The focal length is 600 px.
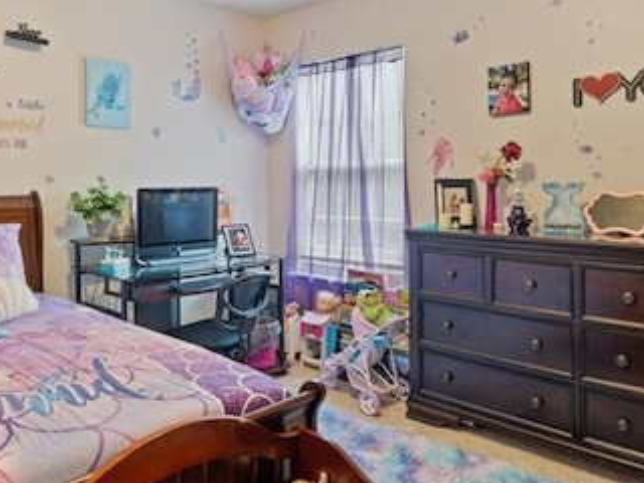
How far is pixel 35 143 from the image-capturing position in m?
3.24

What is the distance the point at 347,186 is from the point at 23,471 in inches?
120

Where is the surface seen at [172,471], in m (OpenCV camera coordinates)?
(-0.37, 0.55, 1.47)

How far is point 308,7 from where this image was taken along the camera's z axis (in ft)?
13.7

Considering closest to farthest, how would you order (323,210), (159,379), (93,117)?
(159,379) → (93,117) → (323,210)

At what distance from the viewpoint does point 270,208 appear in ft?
15.3

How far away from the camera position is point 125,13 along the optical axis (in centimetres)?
359

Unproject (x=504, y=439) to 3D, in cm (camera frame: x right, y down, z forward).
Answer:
(85, 94, 313)

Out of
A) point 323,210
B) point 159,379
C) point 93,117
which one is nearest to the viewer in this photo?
point 159,379

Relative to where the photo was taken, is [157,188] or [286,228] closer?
[157,188]

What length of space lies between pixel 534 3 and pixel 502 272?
1431 mm

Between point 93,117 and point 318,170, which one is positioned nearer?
point 93,117

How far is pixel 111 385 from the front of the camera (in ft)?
5.92

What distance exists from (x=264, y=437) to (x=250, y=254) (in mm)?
2452

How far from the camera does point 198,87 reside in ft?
13.3

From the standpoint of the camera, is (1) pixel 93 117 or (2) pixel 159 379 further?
(1) pixel 93 117

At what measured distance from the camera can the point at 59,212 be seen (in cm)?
339

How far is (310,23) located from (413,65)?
0.93 m

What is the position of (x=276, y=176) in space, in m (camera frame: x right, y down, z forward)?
(-0.37, -0.51, 4.58)

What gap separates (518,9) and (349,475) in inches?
103

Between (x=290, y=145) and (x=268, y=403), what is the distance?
9.32 feet

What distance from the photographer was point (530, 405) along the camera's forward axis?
2.99 meters

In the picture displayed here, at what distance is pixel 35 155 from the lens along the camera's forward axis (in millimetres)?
3250
